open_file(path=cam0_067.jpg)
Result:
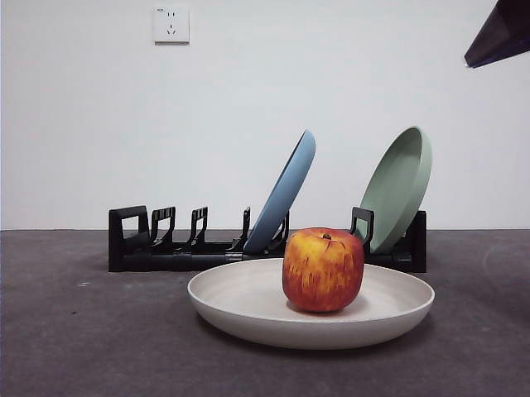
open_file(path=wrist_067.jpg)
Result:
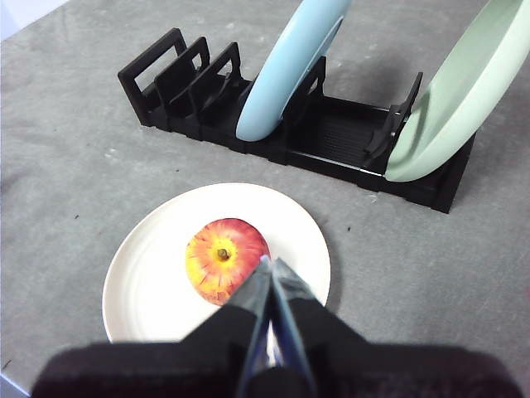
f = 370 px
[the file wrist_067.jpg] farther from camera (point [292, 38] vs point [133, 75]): point [133, 75]
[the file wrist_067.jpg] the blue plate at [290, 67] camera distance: 307 millimeters
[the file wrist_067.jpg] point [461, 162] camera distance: 318 millimeters
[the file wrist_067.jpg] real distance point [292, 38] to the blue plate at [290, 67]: 23 millimeters
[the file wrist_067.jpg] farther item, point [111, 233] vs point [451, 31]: point [451, 31]
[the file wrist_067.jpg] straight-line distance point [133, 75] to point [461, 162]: 381 millimeters
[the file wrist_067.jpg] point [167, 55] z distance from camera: 607 millimeters
